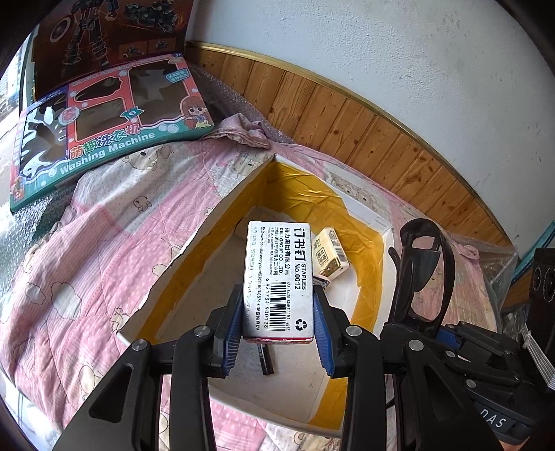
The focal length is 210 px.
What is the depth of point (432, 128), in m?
0.449
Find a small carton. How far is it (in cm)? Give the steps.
Position in the image: (278, 262)
Opposite edges: (244, 282), (312, 283)
Apparent size = sqrt((312 - 244)^2 + (283 - 282)^2) = 68 px
Actual size ≈ 3.6 cm
Depth = focal length * actual size / apparent size = 210 * 3.6 / 68 = 11.1 cm
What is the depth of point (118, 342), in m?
0.183
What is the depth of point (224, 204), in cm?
23.1
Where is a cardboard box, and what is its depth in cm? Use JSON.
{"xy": [299, 398], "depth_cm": 21.9}
